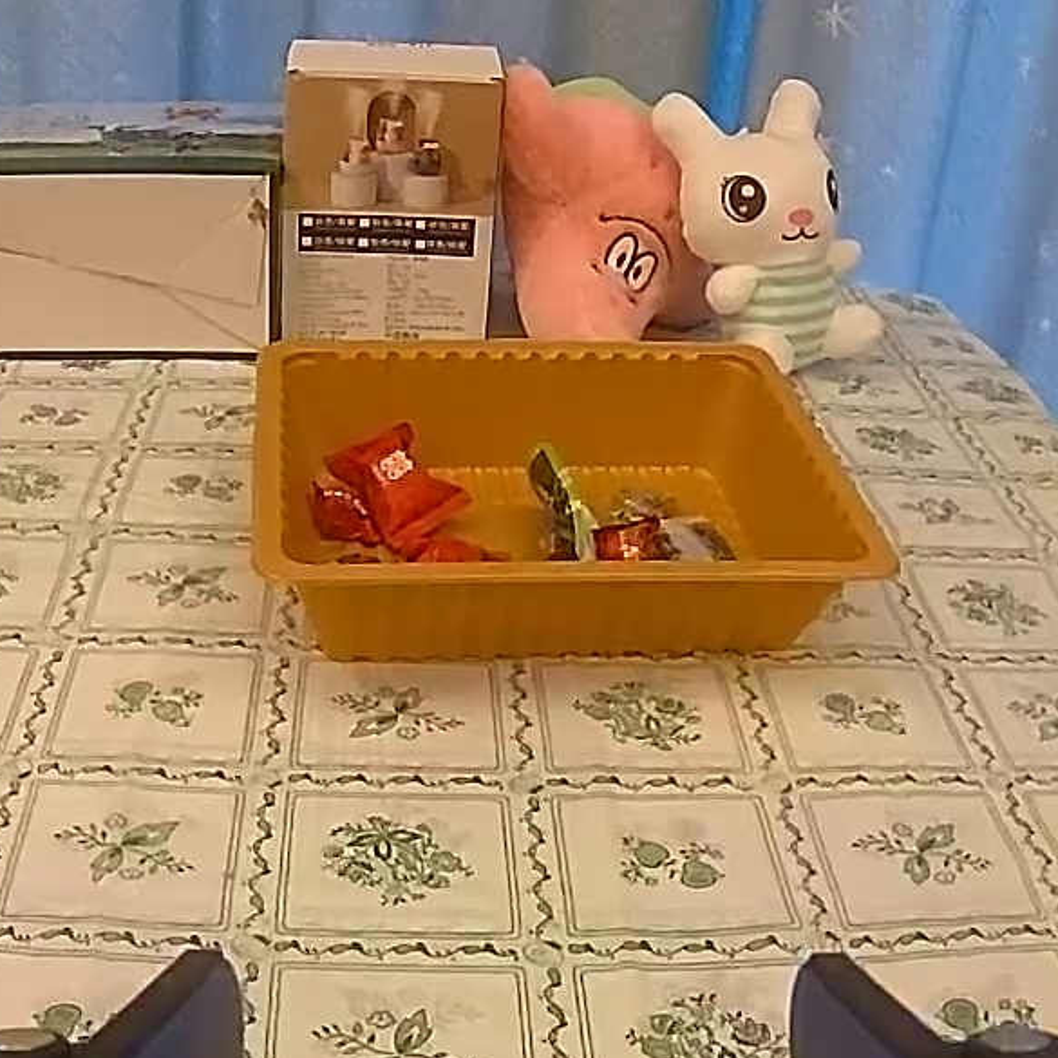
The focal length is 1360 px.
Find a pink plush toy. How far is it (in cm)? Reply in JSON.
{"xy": [599, 232], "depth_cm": 82.3}
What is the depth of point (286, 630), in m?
0.593
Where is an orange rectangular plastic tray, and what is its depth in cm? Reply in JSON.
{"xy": [572, 603], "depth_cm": 55.6}
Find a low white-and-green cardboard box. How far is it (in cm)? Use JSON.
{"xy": [66, 259], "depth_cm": 77.2}
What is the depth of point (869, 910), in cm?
47.9
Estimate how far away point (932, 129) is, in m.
0.965
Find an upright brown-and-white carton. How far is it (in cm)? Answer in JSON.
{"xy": [395, 196], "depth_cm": 79.1}
